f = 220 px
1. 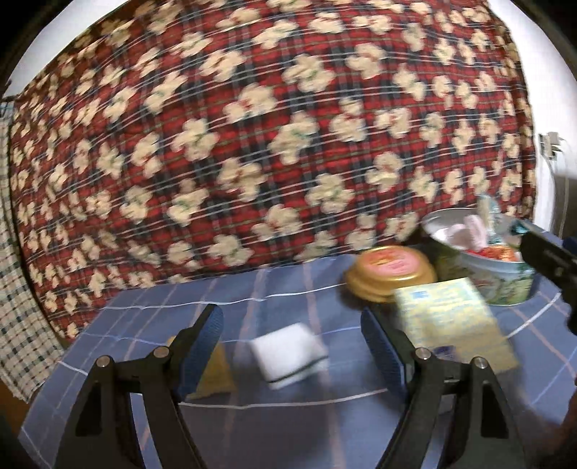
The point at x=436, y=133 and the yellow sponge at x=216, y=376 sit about 519 millimeters from each other.
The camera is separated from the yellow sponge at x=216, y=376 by 167 millimeters.
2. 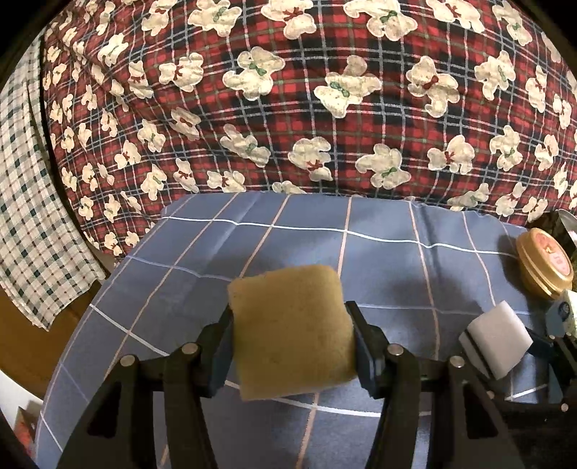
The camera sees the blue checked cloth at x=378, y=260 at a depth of 216 millimeters.
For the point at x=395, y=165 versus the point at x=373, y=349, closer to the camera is the point at x=373, y=349.
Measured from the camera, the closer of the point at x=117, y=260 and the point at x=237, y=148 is the point at x=237, y=148.
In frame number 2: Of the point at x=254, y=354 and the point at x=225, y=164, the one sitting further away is the point at x=225, y=164.
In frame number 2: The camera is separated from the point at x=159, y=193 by 405 millimeters.
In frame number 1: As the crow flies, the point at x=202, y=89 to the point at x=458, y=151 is 514 millimeters.
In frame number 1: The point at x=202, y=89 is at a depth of 265 millimeters.
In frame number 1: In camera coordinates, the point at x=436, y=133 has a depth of 327 millimeters.
